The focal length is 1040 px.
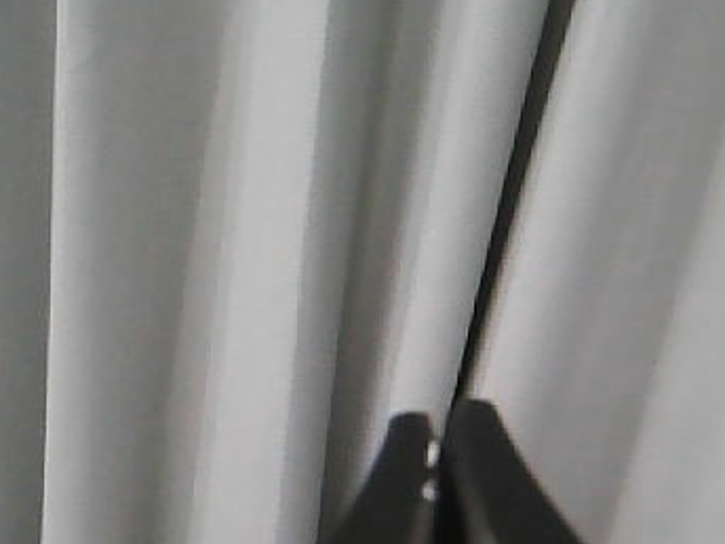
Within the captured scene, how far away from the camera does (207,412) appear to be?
674mm

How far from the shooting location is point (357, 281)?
2.050ft

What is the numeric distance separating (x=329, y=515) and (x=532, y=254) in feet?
0.789

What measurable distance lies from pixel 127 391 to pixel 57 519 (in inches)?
3.83

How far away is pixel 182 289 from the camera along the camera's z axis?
2.185ft

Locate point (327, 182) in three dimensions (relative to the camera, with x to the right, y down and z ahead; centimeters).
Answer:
(-1.9, -4.9, 57.1)

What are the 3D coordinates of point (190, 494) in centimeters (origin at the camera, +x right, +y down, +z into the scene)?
(-11.2, 14.6, 71.0)

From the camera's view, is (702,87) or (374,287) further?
(374,287)

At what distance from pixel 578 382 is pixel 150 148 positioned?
291 millimetres

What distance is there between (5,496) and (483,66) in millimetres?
465

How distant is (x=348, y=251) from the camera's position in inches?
24.09

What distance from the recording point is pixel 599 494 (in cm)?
67.9

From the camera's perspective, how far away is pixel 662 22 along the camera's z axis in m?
0.531

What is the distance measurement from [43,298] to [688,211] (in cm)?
41.1

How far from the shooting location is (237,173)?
61.0 cm

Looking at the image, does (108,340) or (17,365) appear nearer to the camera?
(108,340)

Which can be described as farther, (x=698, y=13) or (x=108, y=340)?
(x=108, y=340)

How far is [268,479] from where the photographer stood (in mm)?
652

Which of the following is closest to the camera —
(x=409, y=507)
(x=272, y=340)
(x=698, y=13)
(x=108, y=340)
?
(x=409, y=507)

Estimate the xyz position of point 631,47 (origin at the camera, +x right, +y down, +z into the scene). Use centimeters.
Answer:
(14.0, -11.7, 52.8)

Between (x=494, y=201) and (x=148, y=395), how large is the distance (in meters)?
0.268

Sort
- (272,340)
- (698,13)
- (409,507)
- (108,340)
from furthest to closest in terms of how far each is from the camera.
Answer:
(108,340) > (272,340) > (698,13) > (409,507)

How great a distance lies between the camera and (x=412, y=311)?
1.995 ft
